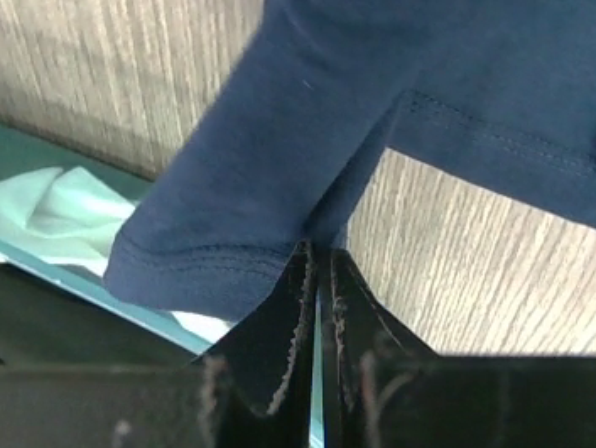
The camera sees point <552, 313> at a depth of 24.1 cm.
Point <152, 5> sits 21.8 cm from the camera.
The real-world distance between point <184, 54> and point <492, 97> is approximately 10.6 cm.
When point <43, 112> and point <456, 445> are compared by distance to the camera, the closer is point <456, 445>.
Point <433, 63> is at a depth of 18.5 cm.
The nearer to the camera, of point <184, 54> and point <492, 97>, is point <492, 97>.
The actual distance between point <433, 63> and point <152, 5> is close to 9.7 cm.
